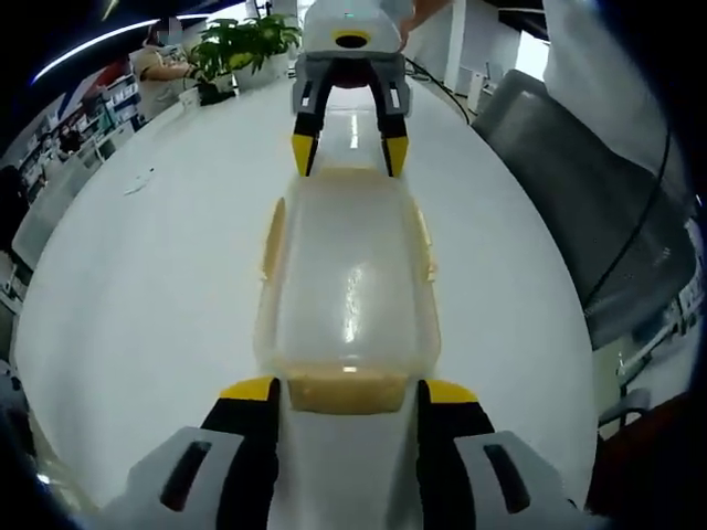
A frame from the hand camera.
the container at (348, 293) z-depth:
15 centimetres
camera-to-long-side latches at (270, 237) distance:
17 centimetres
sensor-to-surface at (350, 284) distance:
15 centimetres
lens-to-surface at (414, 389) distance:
12 centimetres
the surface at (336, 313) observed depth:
14 centimetres
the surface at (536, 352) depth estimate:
13 centimetres
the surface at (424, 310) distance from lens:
15 centimetres
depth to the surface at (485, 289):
16 centimetres
